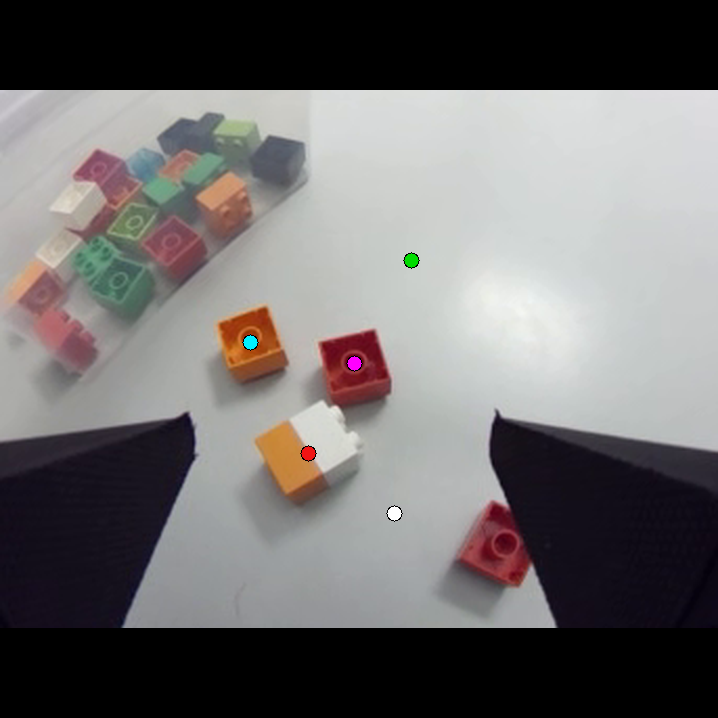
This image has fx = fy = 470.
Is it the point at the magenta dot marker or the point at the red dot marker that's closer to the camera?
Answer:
the point at the red dot marker
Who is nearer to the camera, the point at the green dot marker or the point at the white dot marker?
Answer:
the point at the white dot marker
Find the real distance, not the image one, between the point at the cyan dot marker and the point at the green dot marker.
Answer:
115 millimeters
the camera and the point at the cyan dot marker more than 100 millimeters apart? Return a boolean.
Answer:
true
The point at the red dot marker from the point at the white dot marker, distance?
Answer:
56 millimeters
